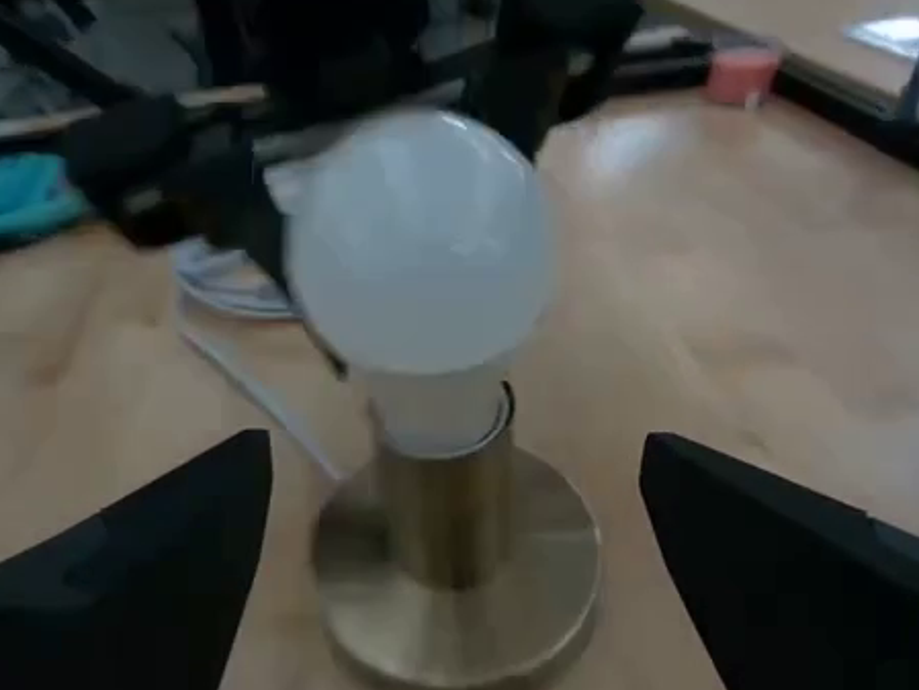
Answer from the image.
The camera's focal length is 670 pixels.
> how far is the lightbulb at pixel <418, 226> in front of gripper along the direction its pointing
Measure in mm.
40
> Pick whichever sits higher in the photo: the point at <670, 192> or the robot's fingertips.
the point at <670, 192>
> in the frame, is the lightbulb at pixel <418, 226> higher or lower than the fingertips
higher
